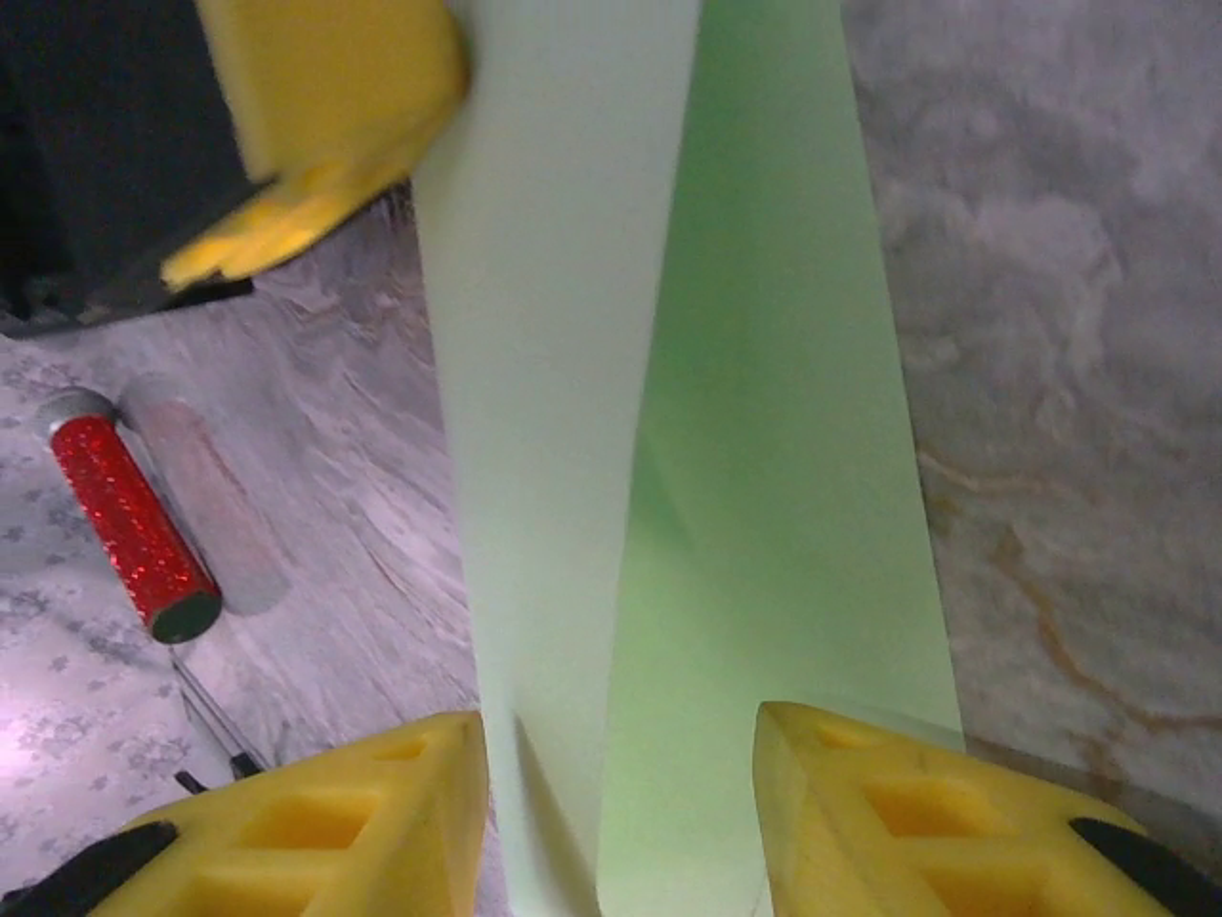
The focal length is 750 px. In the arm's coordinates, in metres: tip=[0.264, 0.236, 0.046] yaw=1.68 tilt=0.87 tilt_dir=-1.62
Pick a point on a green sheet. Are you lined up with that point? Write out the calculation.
Green sheet: pixel (697, 543)
Spot straight below the gripper: (765, 655)
Offset right in the image ≈ -0.014 m
Offset up in the image ≈ 0.014 m
Image right, in the arm's axes = (cos(yaw), sin(yaw)) = (cos(1.68), sin(1.68)) = (-0.109, 0.994)
Image up, in the arm's axes = (-sin(yaw), cos(yaw)) = (-0.994, -0.109)
Move = offset right × image right + offset up × image up = -0.014 × (-0.109, 0.994) + 0.014 × (-0.994, -0.109) = (-0.012, -0.015) m
Target = tip + move = (0.264, 0.236) + (-0.012, -0.015) = (0.252, 0.221) m
Length of the move = √((-0.012)² + (-0.015)²) = 0.019 m
Lined up (within 0.02 m)? 0.019 < 0.02, so yes
